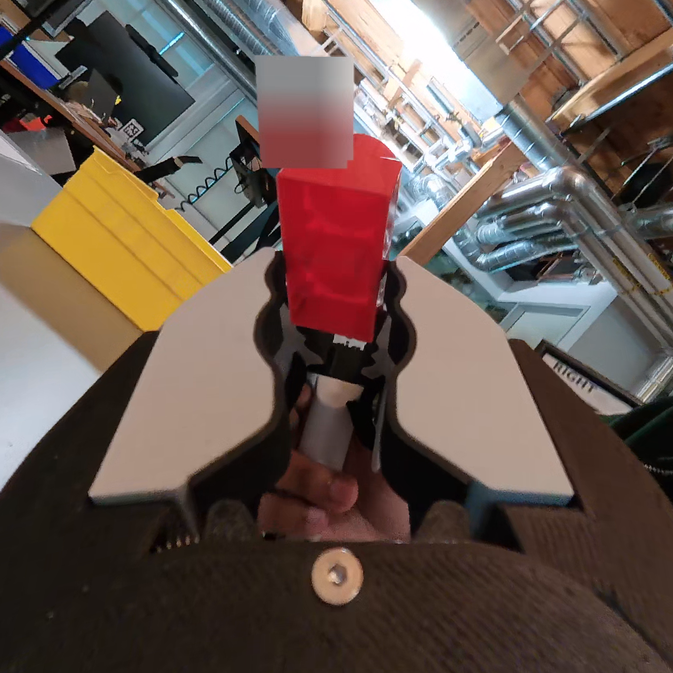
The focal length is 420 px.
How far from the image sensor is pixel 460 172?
4.227 metres

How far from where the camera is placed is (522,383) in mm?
81

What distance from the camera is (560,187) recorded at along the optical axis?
243.8cm

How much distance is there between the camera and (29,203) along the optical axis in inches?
18.46

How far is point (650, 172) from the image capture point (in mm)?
2788

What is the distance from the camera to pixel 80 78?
12.046 ft

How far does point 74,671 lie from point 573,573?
0.188ft

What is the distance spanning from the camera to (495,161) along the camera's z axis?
3015mm

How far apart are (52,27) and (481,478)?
195.0cm

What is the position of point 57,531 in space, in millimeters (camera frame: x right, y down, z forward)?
(-38, 26, 63)

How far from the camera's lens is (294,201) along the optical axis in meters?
0.118

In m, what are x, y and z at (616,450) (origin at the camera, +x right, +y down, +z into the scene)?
(0.045, 0.017, 0.070)

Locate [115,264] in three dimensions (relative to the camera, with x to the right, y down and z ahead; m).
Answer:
(-0.219, -0.078, 0.423)

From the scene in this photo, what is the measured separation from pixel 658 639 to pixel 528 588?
0.050 ft

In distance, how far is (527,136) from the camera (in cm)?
258.6
